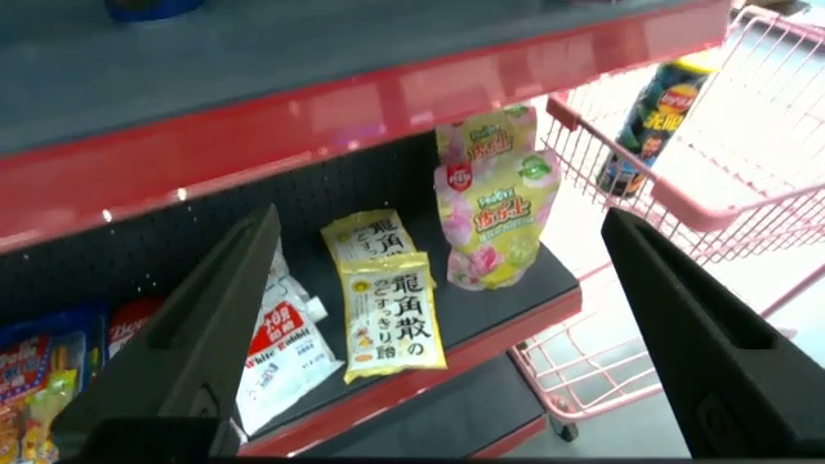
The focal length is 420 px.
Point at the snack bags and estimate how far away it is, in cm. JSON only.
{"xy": [392, 316], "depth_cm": 58.3}
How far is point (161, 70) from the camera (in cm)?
24.8
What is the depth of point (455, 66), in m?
0.260
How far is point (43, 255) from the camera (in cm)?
53.9
